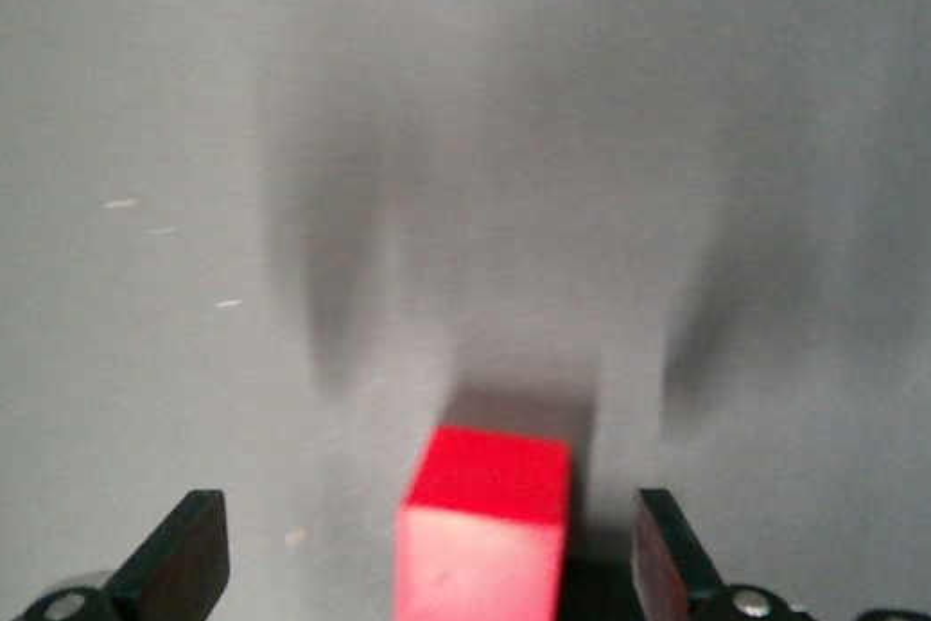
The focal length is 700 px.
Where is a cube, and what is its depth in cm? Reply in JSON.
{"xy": [483, 510], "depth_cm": 14.4}
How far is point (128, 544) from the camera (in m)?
0.196
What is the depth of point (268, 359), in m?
0.174
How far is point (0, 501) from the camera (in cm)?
19.8
